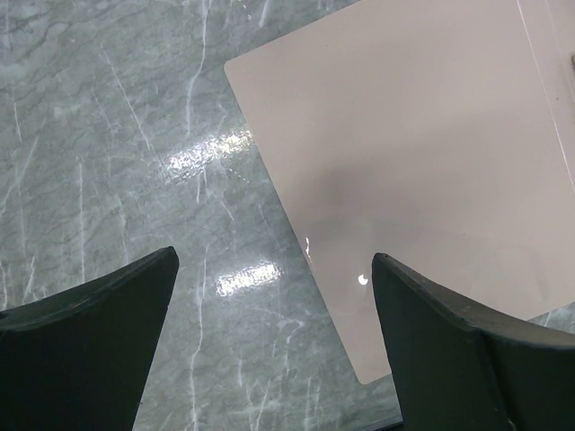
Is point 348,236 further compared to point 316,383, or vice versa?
point 316,383

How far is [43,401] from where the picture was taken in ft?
0.233

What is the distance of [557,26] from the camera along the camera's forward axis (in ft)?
0.906

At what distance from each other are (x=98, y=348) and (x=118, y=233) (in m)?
0.232

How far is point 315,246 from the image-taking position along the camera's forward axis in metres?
0.302

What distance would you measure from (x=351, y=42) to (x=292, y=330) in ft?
0.813

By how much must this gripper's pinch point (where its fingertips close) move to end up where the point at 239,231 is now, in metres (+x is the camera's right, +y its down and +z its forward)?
(-0.034, -0.006, 0.151)

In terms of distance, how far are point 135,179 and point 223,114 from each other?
0.300ft

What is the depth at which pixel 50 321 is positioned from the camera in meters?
0.073

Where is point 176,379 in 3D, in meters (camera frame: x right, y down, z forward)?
(-0.101, 0.149, 0.322)

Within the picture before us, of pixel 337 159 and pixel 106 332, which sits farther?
pixel 337 159

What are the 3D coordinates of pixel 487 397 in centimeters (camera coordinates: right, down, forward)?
(3.8, 3.4, 6.5)

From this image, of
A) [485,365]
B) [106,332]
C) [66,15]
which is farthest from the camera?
[66,15]

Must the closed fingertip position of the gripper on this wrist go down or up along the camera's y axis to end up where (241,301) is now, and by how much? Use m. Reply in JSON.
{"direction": "down", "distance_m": 0.056}

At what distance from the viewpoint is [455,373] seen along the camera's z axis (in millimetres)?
76

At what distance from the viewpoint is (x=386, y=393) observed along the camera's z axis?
1.070ft

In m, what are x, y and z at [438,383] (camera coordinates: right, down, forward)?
(0.037, 0.040, 0.084)

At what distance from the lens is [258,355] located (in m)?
0.319

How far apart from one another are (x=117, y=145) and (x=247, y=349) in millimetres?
210

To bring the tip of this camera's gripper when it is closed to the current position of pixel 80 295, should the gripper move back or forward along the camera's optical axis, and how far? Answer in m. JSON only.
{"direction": "back", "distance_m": 0.057}

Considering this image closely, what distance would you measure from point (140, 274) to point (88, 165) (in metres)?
0.221

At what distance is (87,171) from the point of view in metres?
0.292

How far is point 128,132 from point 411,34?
0.790 ft

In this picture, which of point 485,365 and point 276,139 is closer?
point 485,365

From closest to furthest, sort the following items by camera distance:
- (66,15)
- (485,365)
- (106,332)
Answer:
1. (485,365)
2. (106,332)
3. (66,15)

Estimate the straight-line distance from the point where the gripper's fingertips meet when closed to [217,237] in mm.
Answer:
161

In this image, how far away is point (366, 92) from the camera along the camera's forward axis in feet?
0.928
